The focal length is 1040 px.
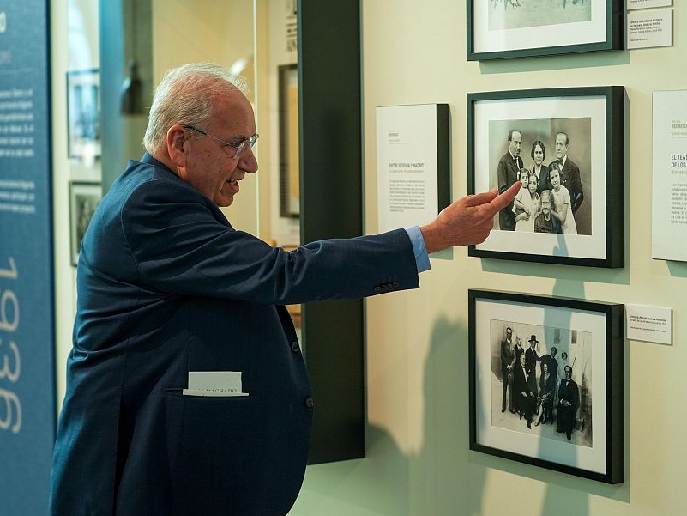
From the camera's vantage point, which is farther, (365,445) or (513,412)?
(365,445)

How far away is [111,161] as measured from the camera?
389 centimetres

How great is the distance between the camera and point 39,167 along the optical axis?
4268 mm

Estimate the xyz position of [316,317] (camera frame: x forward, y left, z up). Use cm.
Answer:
(297, 8, -17)

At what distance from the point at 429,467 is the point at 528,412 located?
441 mm

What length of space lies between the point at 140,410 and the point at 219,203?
519mm

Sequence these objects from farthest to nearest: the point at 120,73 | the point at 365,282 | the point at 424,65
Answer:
the point at 120,73
the point at 424,65
the point at 365,282

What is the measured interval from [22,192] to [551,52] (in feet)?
8.85

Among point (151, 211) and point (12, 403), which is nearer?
point (151, 211)

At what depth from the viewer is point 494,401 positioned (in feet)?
8.59

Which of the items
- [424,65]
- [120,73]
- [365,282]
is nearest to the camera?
[365,282]

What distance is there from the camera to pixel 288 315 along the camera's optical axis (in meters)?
2.57

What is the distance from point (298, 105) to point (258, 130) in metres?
0.42

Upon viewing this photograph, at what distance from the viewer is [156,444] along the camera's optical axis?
2.40 m

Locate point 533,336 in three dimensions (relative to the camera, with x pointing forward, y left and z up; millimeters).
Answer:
(2511, -458, -191)

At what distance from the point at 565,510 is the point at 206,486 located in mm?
856

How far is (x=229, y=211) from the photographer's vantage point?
3.25 m

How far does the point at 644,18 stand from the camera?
7.27 ft

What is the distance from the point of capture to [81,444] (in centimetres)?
244

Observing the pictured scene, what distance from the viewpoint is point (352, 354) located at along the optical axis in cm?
303

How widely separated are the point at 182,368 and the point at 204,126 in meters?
0.55

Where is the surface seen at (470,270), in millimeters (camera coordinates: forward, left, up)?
(2686, -328, -31)
